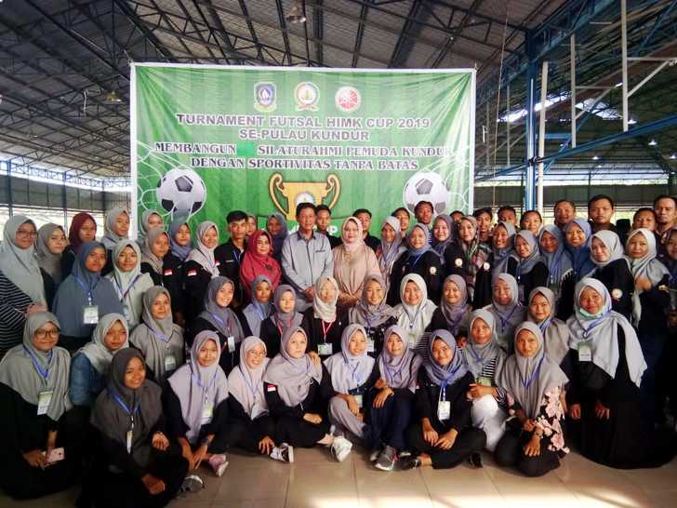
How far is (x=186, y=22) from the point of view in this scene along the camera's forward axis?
10.1 meters

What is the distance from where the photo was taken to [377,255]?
416 centimetres

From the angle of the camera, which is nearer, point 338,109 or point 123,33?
point 338,109

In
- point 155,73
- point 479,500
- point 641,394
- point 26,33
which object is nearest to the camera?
point 479,500

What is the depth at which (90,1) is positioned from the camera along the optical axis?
8703 mm

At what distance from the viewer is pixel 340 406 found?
3035 mm

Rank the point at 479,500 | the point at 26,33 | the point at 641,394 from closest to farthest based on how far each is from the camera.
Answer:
the point at 479,500, the point at 641,394, the point at 26,33

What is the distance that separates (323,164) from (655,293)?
10.5ft

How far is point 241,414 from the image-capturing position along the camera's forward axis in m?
2.97

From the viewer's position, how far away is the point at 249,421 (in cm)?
297

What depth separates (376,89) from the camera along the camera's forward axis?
4875 mm

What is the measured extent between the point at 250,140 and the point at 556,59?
206 inches

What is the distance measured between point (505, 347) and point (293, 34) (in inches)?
318

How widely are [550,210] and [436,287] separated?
2544cm

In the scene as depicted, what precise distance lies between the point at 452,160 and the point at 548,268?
1855mm

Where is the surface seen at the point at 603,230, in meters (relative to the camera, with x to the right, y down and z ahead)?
(1.89, -0.17, 3.29)

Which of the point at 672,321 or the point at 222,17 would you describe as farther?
the point at 222,17

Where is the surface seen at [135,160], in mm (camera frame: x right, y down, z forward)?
(-2103, -967, 4754)

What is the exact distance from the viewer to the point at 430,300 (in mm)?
3488

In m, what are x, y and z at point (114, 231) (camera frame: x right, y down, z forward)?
(-1.80, -0.18, 3.69)

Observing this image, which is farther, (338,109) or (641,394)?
(338,109)

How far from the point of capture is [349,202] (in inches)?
197

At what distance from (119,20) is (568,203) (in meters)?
10.3
